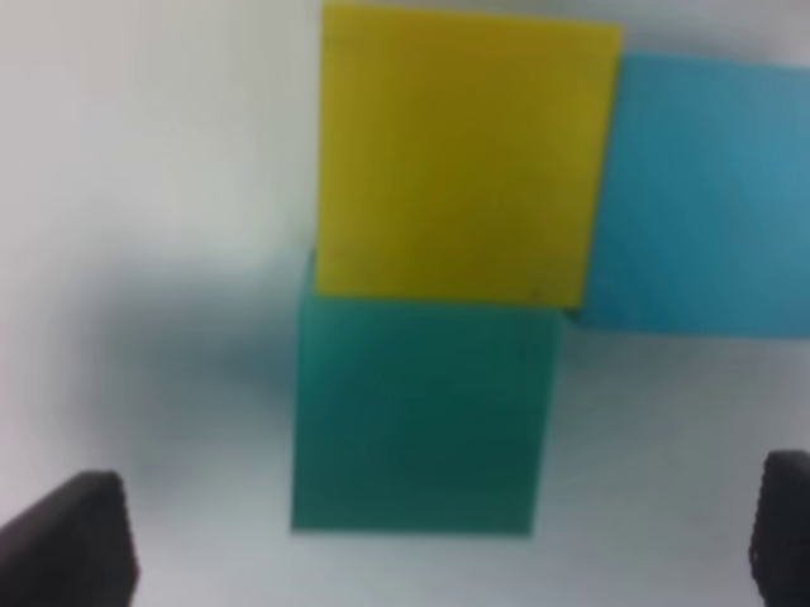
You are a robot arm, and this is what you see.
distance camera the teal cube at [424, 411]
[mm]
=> 123 millimeters
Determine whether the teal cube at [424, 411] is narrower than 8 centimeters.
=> yes
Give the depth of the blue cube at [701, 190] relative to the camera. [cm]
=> 12.0 centimeters
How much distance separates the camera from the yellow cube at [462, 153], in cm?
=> 11.1 centimeters
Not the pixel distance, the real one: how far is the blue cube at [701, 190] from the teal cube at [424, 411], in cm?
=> 5.5 centimeters
